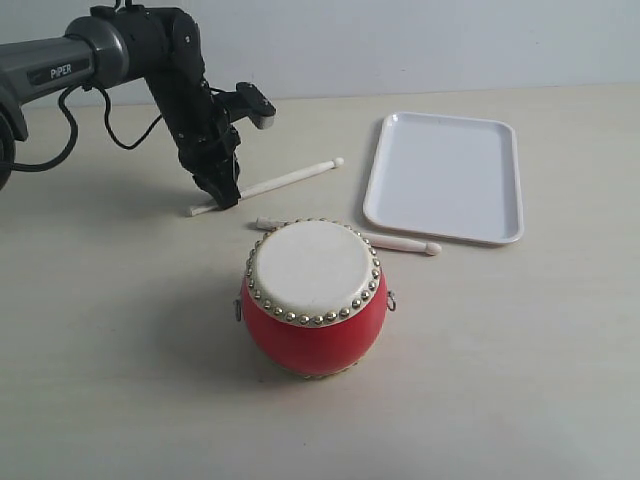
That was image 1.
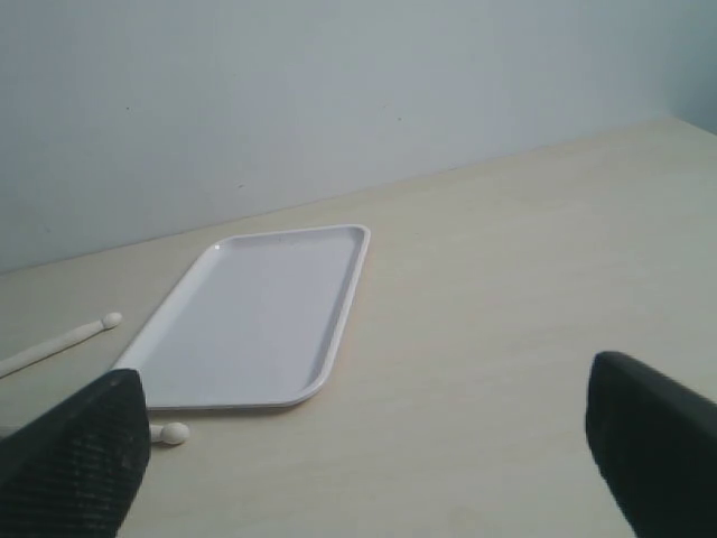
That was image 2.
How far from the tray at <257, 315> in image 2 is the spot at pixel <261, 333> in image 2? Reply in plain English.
The distance from the spot at pixel <261, 333> in image 2 to the tray at <257, 315> in image 2 is 0.029 m.
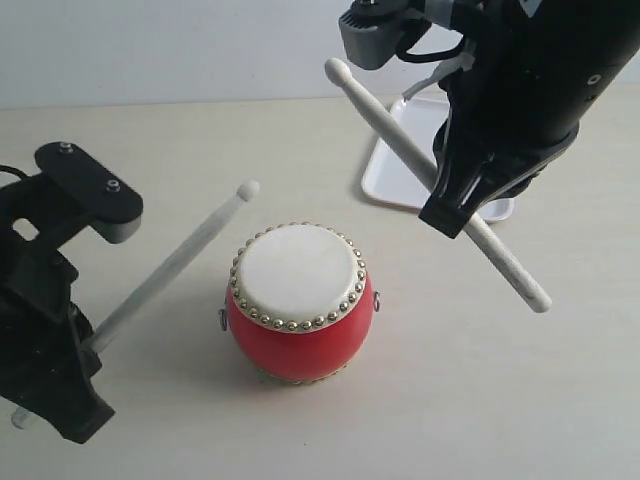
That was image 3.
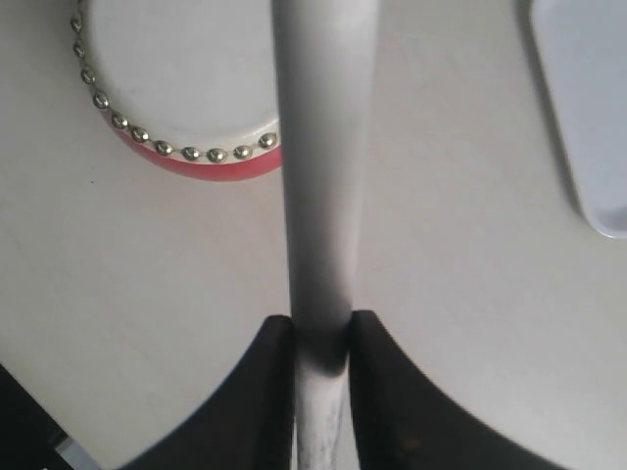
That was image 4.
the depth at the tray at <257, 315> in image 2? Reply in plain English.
The estimated depth of the tray at <257, 315> in image 2 from the camera is 0.508 m.
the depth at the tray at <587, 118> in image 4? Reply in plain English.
From the lens, the tray at <587, 118> in image 4 is about 0.356 m away.
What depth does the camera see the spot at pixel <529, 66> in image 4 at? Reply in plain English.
The distance between the camera and the spot at pixel <529, 66> in image 4 comes out to 0.349 m.
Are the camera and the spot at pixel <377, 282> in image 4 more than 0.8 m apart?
No.
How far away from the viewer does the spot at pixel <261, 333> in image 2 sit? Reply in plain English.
The spot at pixel <261, 333> in image 2 is at a depth of 0.483 m.
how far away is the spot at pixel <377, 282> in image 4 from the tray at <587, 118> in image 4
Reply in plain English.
From the tray at <587, 118> in image 4 to the spot at pixel <377, 282> in image 4 it is 0.195 m.
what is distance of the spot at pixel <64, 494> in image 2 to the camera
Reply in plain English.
The spot at pixel <64, 494> in image 2 has a depth from the camera of 0.090 m.
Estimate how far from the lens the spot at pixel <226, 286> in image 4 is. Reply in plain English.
The spot at pixel <226, 286> in image 4 is at a depth of 0.335 m.
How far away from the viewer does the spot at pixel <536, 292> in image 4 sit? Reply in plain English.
The spot at pixel <536, 292> in image 4 sits 0.361 m from the camera.
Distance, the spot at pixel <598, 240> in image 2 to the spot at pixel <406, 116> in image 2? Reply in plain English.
In the real scene, the spot at pixel <598, 240> in image 2 and the spot at pixel <406, 116> in image 2 are separated by 0.268 m, point to point.
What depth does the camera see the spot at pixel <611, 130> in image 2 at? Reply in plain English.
From where the picture was taken, the spot at pixel <611, 130> in image 2 is about 0.686 m away.
